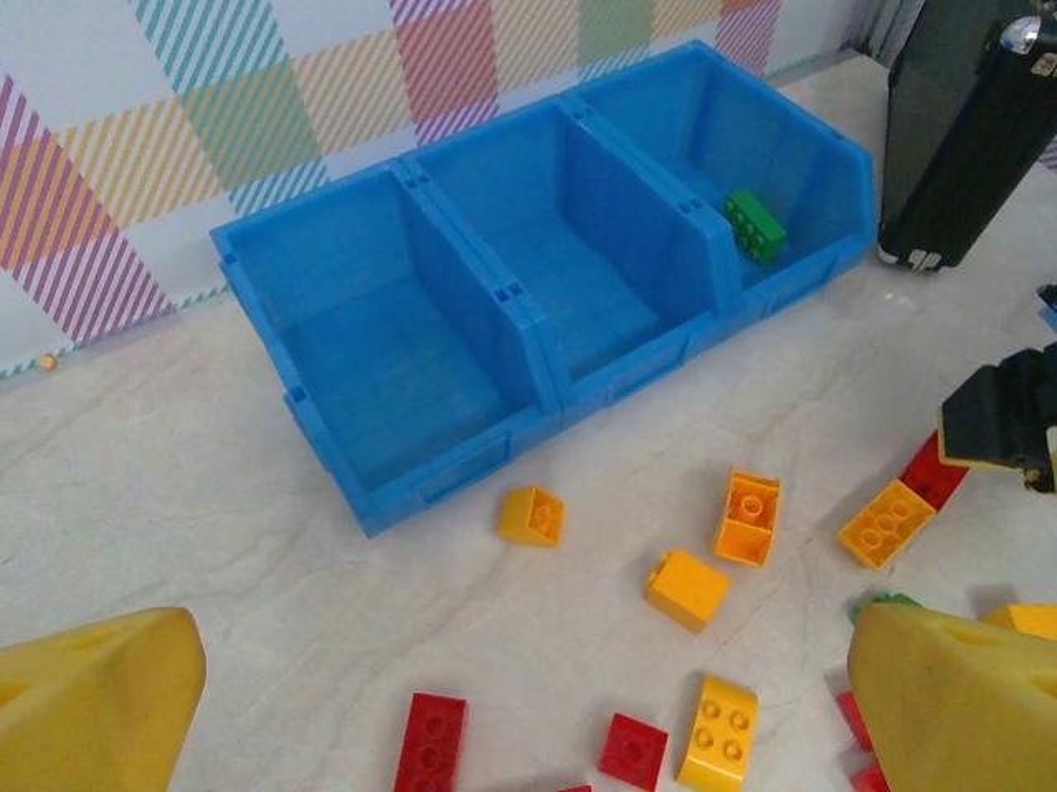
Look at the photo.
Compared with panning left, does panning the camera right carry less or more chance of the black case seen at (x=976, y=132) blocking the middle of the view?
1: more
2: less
1
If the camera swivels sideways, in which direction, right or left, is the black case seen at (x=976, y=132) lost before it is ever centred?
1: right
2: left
2
